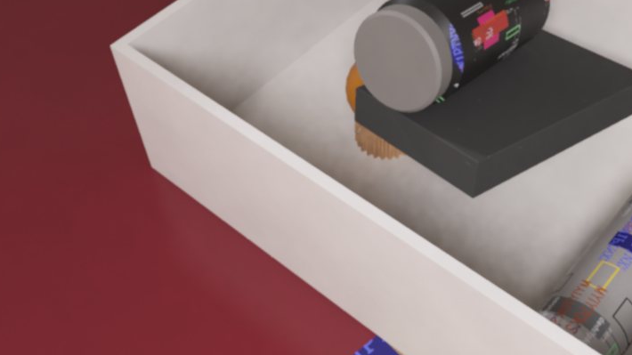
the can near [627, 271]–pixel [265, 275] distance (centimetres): 22.9
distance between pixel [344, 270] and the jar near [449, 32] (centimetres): 15.2
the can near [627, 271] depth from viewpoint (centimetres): 46.2
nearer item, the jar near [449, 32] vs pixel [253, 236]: jar near [449, 32]
